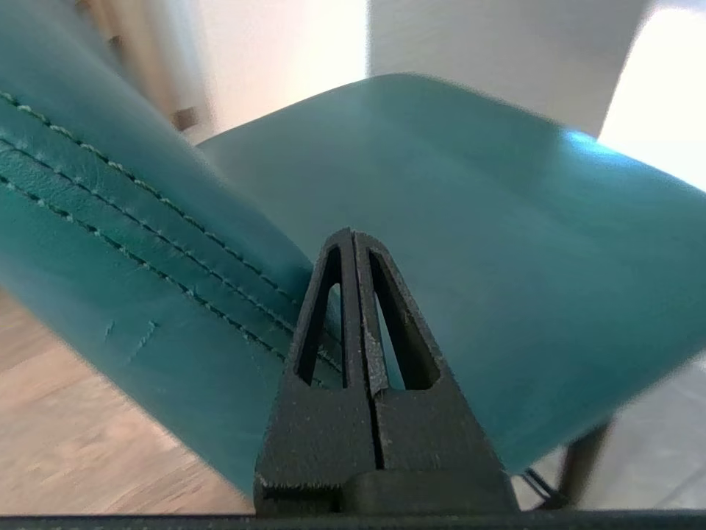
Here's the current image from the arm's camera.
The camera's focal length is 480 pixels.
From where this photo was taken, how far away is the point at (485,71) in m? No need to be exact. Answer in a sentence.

It's about 0.76 m away.

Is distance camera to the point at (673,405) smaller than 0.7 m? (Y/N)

N

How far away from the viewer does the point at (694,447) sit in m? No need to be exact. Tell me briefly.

Close to 0.85 m.

